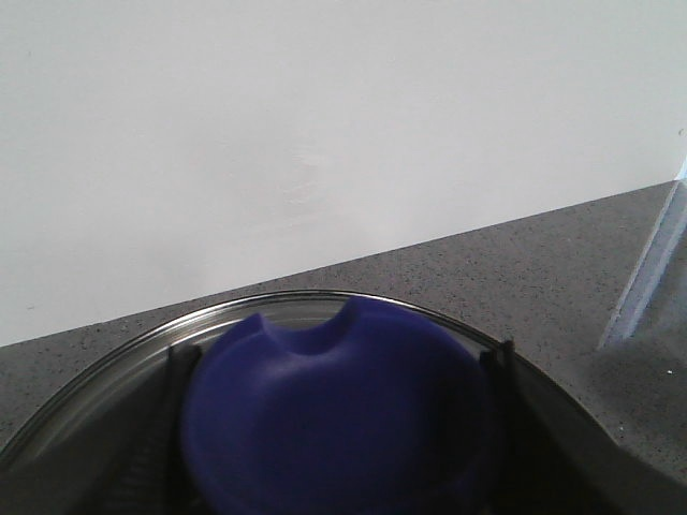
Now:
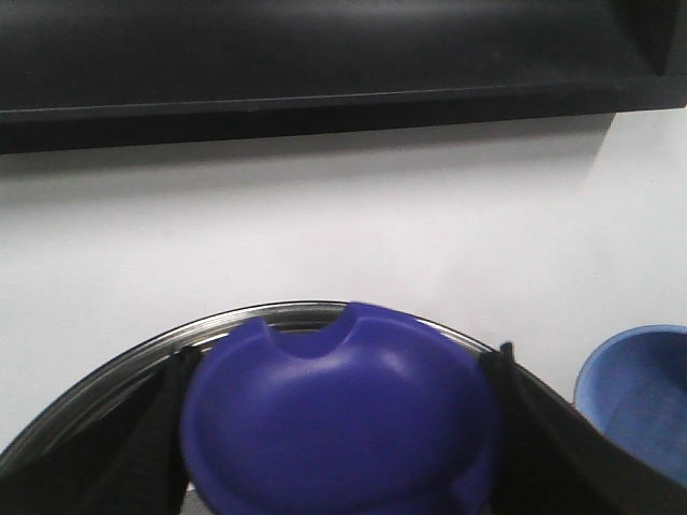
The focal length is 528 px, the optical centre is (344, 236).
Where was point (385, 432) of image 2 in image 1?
moved
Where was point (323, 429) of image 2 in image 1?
moved
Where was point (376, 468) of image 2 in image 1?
moved
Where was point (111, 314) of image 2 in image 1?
out of view
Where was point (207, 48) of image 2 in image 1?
out of view
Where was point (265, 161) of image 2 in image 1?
out of view
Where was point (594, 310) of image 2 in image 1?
[432, 139]
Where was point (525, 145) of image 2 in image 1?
out of view
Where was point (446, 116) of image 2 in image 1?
out of view
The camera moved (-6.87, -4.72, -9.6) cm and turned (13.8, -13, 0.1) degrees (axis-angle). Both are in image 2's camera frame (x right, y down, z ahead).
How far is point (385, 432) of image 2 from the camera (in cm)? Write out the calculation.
Same point in image 1: it moved, so can't triangulate
Depth by eye ≈ 9.7 cm
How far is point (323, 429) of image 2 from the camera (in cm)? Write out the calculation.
Same point in image 1: it moved, so can't triangulate
Depth by eye ≈ 9.6 cm
